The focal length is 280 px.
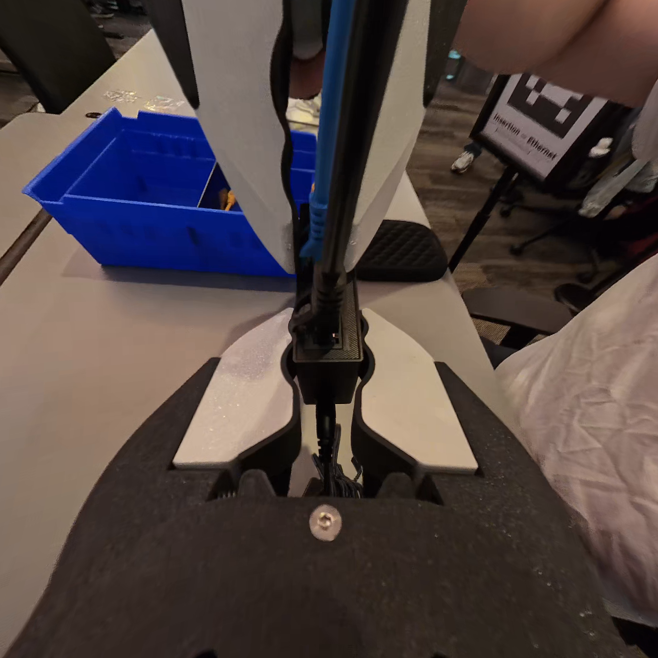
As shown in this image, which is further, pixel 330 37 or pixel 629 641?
pixel 629 641

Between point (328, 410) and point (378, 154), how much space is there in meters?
0.091

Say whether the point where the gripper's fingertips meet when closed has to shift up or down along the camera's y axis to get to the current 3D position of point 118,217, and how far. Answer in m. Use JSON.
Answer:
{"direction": "up", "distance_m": 0.107}

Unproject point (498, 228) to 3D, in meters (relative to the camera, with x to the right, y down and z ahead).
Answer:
(1.098, -0.650, 1.785)

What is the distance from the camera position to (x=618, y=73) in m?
0.243

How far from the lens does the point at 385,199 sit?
94 mm

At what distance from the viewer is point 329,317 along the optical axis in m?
0.087

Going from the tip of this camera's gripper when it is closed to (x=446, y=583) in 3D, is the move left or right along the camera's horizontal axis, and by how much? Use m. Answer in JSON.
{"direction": "right", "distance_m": 0.019}

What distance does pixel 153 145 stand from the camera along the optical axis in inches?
16.00

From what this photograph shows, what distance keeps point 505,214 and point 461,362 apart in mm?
2005

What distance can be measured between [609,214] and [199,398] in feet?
8.056

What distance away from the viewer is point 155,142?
0.403 meters

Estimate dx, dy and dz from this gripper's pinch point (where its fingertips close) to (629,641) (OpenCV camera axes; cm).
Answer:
(41.8, 44.1, 23.9)

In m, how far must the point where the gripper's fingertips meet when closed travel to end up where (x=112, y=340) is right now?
0.280

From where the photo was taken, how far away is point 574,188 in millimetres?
1479

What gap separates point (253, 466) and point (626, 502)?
0.340 meters

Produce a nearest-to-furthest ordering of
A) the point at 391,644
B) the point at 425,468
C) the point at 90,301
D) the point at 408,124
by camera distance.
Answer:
1. the point at 391,644
2. the point at 425,468
3. the point at 408,124
4. the point at 90,301

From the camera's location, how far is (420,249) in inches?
16.52

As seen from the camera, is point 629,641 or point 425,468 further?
point 629,641

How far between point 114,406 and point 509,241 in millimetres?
2062

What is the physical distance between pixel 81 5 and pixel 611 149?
210.8cm

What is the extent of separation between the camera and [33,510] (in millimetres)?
212

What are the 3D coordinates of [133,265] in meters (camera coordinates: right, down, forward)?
(-0.251, -0.081, 0.354)

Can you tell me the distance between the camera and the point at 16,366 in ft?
0.888

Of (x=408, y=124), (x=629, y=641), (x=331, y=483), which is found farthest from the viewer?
(x=629, y=641)

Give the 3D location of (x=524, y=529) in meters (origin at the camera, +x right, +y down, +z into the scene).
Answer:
(0.037, 0.038, 0.052)

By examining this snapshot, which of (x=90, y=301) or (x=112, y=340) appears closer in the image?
(x=112, y=340)
